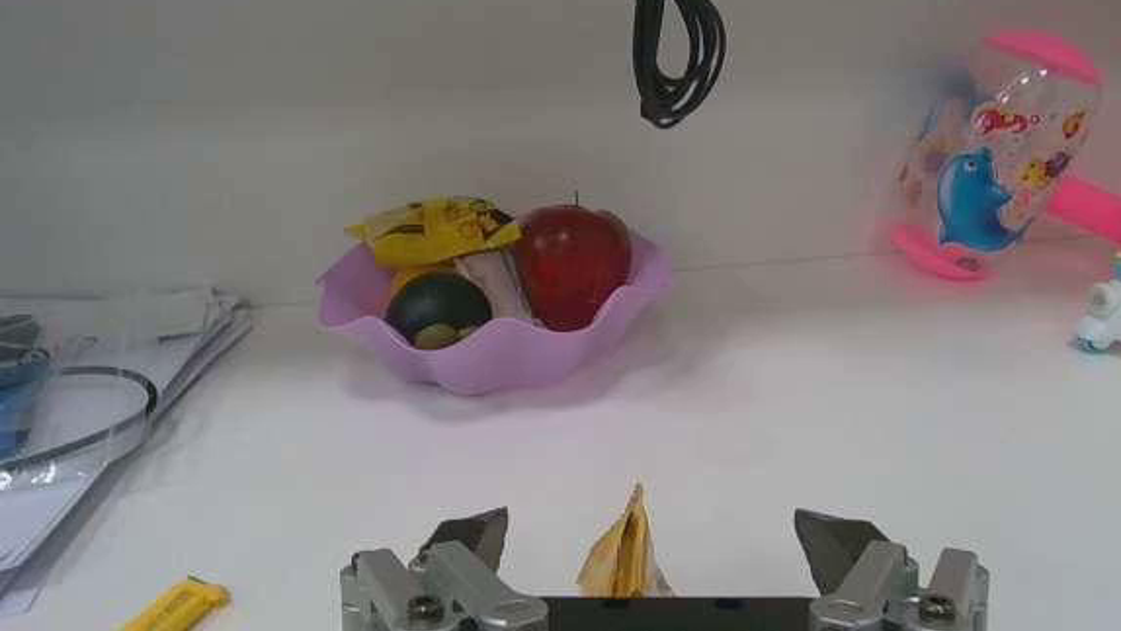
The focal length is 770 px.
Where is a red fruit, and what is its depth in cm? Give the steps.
Pixel: (575, 252)
Edge pixels: (518, 267), (629, 267)
Span in the image = 629 − 518 = 111 px
Physical span ≈ 6.9 cm
Depth = focal length × physical span ÷ span in the image = 770 × 6.9 ÷ 111 = 47.9 cm
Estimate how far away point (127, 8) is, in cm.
49.2
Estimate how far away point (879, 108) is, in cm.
58.2
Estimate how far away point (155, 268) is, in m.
0.567
